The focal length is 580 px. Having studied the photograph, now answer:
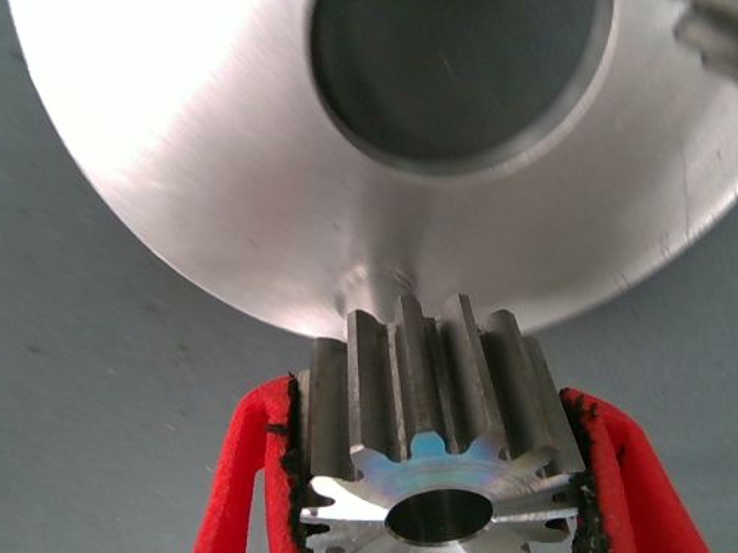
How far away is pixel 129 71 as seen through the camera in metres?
0.09

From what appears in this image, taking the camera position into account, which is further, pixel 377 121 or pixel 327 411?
pixel 377 121

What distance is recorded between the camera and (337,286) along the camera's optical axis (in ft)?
0.38

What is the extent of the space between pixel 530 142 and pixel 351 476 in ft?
0.24

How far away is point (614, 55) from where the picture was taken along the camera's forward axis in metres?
0.10

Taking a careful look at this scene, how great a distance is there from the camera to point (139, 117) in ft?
0.30

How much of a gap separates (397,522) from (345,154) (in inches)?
2.33

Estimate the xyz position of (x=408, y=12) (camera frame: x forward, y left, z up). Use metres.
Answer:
(0.099, -0.007, 0.046)

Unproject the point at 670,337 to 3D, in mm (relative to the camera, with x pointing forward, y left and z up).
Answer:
(157, -82, -17)

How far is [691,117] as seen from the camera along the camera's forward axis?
10.2cm

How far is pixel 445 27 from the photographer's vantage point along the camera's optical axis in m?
0.10

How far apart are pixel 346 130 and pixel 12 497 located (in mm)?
149

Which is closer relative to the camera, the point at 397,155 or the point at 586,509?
the point at 586,509

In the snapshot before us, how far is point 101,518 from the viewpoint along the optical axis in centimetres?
17.6

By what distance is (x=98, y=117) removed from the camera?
0.09m

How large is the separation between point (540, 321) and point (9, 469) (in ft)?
0.48

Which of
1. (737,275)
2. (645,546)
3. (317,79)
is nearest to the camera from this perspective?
(645,546)

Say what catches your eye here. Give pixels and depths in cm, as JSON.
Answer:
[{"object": "smaller gear", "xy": [438, 479], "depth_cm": 7.6}]
